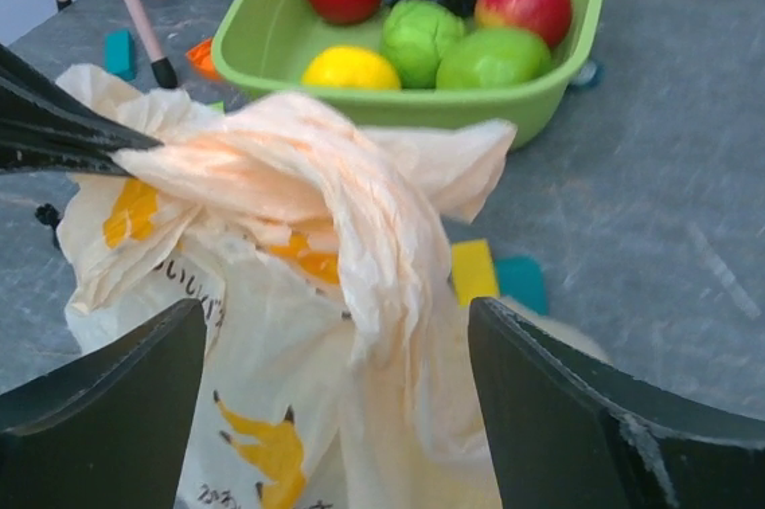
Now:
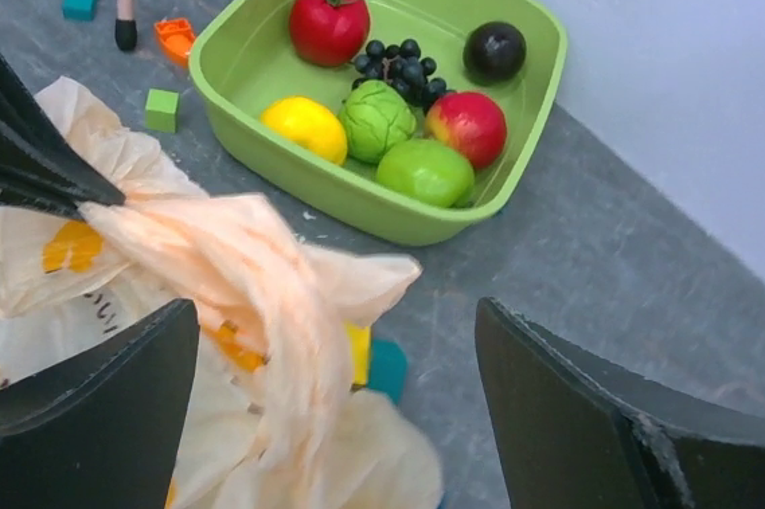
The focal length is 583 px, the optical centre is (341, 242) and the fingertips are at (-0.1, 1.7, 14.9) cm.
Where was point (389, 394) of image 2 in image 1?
[529, 306]
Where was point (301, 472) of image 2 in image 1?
[403, 359]
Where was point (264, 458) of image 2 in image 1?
[357, 348]
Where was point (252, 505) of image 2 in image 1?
[362, 420]
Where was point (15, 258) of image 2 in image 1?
[81, 248]
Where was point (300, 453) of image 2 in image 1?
[399, 334]
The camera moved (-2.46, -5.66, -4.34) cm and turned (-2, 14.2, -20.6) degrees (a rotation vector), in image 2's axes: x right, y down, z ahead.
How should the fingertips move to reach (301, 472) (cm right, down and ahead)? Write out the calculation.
In image 1: (403, 359)
Lens distortion: small
With the camera's turn undone = (403, 359) rotated by (2, -14.2, 20.6) degrees = (219, 328)
Shift in y = 328 - 472 = -144 px
Pixels from centre = 328 - 242 = 86 px
Depth = (focal length * move down - pixels from centre * move ahead) / shift = (583 * (-5.66) - 86 * (-4.34)) / (-144) = (-3299.78 - (-373.24)) / (-144) = -2926.54 / (-144) = 20.3 cm
Right of the camera = (x - centre x) * depth / focal length = (301 - 341) * 20.3 / 583 = -1.4 cm
Down from the camera = (y - centre y) * depth / focal length = (472 - 242) * 20.3 / 583 = 8.0 cm
From the fingertips = (right, down, depth) - fingertips = (-1.4, 8.0, 20.3) - (-0.1, 1.7, 14.9) = (-1.3, 6.3, 5.4) cm
If I closed now, would that point be between the fingertips? no
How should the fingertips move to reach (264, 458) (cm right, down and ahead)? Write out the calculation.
In image 1: (357, 348)
Lens distortion: small
With the camera's turn undone = (357, 348) rotated by (2, -14.2, 20.6) degrees = (178, 303)
Shift in y = 303 - 458 = -155 px
Pixels from centre = 303 - 242 = 61 px
Depth = (focal length * move down - pixels from centre * move ahead) / shift = (583 * (-5.66) - 61 * (-4.34)) / (-155) = (-3299.78 - (-264.74)) / (-155) = -3035.04 / (-155) = 19.6 cm
Right of the camera = (x - centre x) * depth / focal length = (264 - 341) * 19.6 / 583 = -2.6 cm
Down from the camera = (y - centre y) * depth / focal length = (458 - 242) * 19.6 / 583 = 7.3 cm
From the fingertips = (right, down, depth) - fingertips = (-2.6, 7.3, 19.6) - (-0.1, 1.7, 14.9) = (-2.5, 5.6, 4.7) cm
If I closed now, would that point be between the fingertips? no
